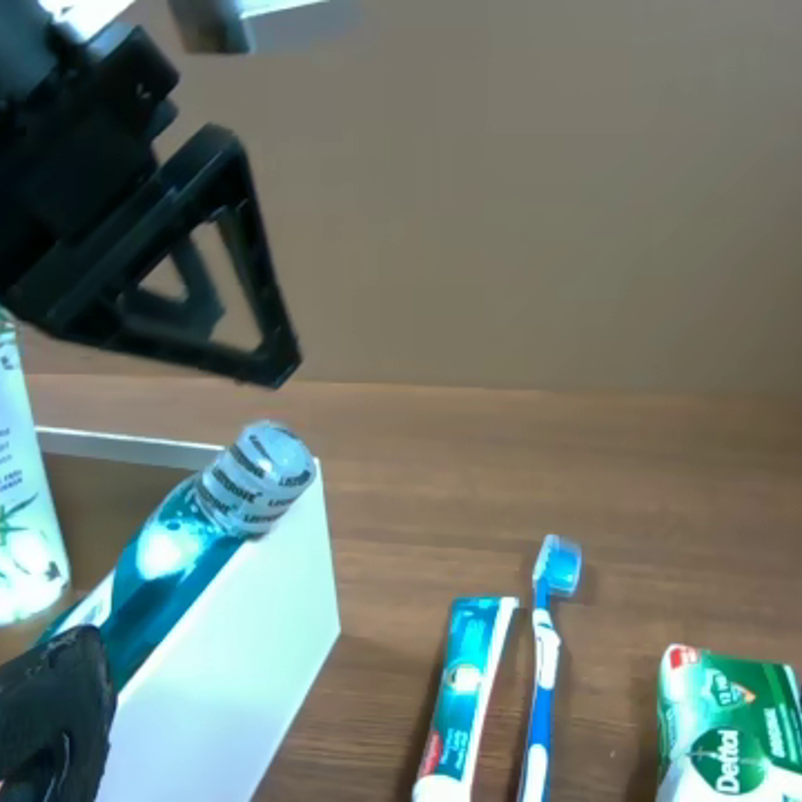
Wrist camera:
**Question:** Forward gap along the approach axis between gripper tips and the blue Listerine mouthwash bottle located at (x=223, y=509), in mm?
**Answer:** 140

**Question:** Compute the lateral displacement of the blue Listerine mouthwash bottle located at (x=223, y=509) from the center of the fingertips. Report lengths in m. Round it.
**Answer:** left 0.09

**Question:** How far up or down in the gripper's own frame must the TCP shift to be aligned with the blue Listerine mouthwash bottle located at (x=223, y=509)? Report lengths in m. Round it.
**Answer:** down 0.07

